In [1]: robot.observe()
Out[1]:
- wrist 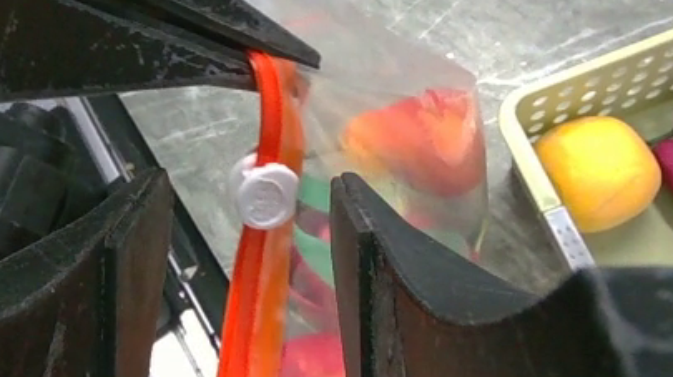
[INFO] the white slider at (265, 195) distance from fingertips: 0.4 cm.
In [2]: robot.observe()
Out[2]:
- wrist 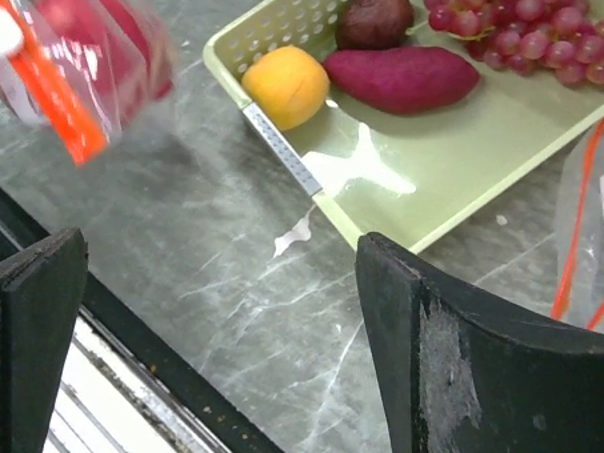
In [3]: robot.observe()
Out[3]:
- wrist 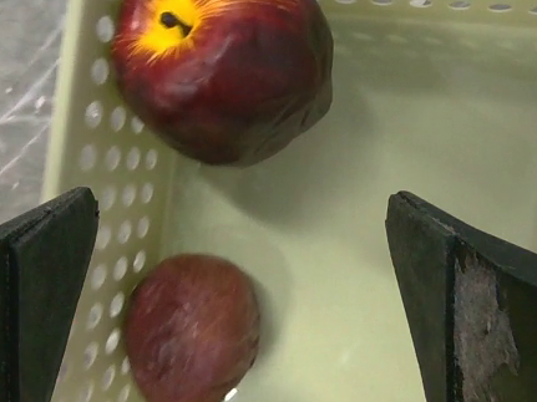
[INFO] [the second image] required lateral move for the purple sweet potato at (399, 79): Right.
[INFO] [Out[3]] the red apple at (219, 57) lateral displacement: 0.9 cm to the left.
